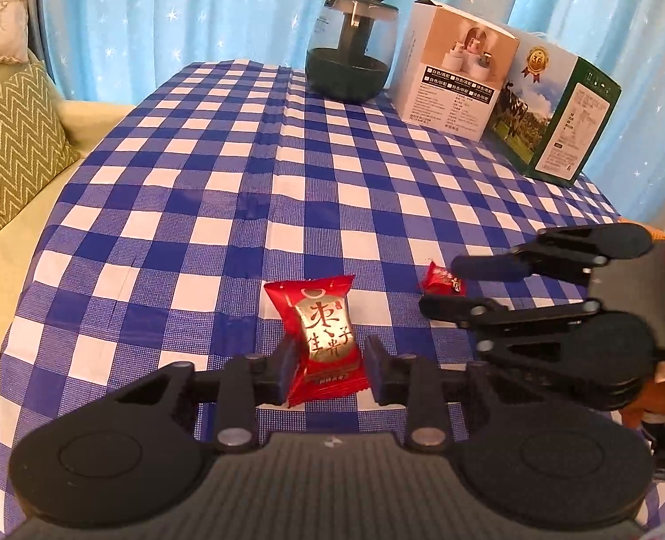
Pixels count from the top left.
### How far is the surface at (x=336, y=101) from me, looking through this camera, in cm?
42.9 cm

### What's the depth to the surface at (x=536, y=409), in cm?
6.2 cm

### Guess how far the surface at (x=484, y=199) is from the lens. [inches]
13.0 in

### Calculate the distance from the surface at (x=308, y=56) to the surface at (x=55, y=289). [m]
0.427 m

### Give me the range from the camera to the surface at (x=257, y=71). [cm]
47.1 cm

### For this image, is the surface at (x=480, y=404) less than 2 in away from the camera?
No

